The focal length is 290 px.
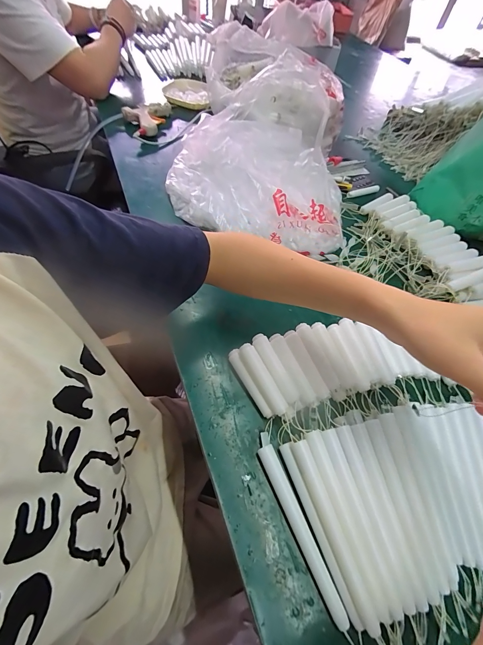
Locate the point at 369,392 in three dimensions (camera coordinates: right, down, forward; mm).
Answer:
(154, 84, 352)

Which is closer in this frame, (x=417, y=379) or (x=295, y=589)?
(x=295, y=589)

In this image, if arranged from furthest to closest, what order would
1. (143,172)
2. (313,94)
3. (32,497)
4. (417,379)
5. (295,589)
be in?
1. (143,172)
2. (313,94)
3. (417,379)
4. (295,589)
5. (32,497)

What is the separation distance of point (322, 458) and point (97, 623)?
35.4cm

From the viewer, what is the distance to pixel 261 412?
0.333 meters

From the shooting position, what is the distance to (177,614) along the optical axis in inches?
16.97

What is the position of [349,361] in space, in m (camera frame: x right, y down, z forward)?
(0.134, 0.049, 0.362)

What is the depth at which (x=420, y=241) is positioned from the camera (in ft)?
1.696

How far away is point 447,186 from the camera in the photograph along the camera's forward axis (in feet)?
1.750

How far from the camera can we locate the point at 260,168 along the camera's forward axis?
1.753 ft

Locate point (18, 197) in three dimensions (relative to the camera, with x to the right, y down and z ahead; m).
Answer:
(-0.155, -0.087, 0.203)

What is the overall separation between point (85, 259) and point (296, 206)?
0.379 meters

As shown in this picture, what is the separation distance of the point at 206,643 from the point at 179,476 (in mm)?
424

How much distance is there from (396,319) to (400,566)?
22.0 cm

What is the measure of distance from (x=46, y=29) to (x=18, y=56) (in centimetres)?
9.3

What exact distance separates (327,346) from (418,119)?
780 mm

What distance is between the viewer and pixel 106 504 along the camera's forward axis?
0.954 feet

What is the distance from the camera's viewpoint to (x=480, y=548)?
0.915ft

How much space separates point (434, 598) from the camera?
9.70 inches

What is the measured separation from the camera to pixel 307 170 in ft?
1.574

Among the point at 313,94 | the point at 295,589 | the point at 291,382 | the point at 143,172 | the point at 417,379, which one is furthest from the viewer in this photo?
the point at 143,172

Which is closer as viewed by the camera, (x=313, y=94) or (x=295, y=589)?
(x=295, y=589)
